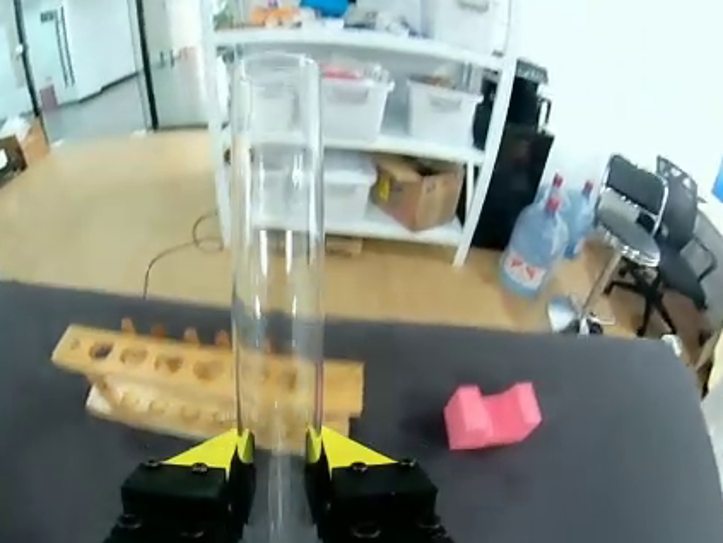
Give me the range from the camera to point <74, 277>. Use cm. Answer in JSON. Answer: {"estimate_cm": 141.3}
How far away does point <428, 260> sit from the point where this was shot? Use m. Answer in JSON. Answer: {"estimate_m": 1.781}
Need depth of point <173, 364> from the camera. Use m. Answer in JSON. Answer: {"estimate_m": 0.224}
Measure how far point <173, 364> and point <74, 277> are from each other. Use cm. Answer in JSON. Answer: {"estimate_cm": 176.9}
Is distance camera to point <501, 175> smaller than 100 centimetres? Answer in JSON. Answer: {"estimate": false}
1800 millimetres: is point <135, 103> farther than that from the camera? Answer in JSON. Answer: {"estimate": true}
